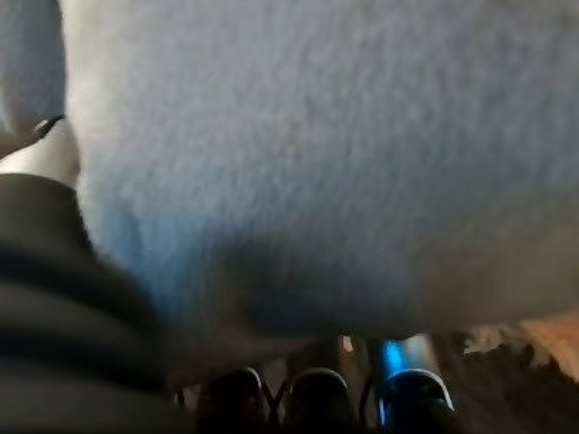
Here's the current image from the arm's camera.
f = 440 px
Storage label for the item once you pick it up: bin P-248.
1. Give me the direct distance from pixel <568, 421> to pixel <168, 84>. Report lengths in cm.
Roughly 26.1 centimetres in a straight line.
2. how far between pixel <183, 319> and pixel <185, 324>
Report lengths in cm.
I'd say 0.1 centimetres.
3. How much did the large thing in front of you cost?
Can't tell its price.
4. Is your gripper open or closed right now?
Can't tell from this view.
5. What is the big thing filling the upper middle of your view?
It is a soft-looking, grey-blue fabric object, like a cushion.
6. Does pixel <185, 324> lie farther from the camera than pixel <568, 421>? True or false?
false
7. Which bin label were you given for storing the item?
The item should go in bin P-248.
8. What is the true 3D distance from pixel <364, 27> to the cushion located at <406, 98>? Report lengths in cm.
It comes to 0.9 centimetres.
